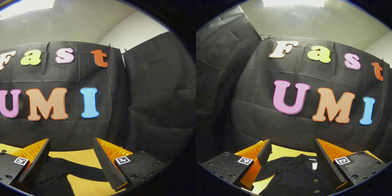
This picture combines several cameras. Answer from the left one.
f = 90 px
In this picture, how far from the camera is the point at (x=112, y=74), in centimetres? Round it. About 95 cm from the camera.
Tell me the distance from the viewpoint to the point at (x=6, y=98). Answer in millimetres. Around 485 mm.
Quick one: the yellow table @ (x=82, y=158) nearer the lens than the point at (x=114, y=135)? yep
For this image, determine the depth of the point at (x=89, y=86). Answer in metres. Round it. Around 0.82 m.
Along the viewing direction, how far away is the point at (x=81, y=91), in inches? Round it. I'd say 30 in.
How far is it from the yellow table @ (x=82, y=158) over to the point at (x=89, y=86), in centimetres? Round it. That's roughly 69 cm.
